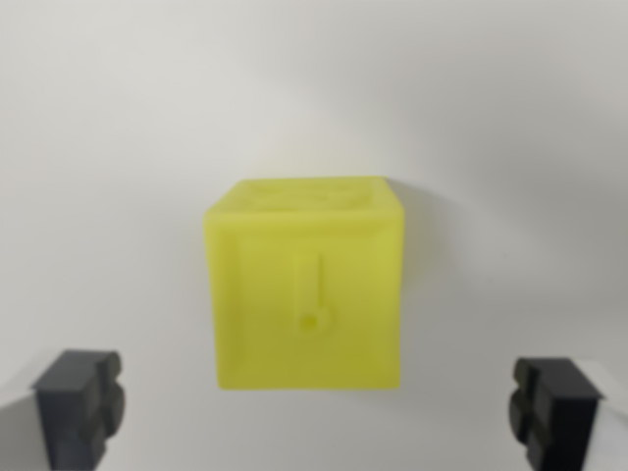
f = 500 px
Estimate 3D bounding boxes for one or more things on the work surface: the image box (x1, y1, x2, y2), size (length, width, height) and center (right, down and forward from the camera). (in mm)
1. yellow cube: [204, 177, 403, 389], [55, 52, 53], [-2, 11, 162] mm

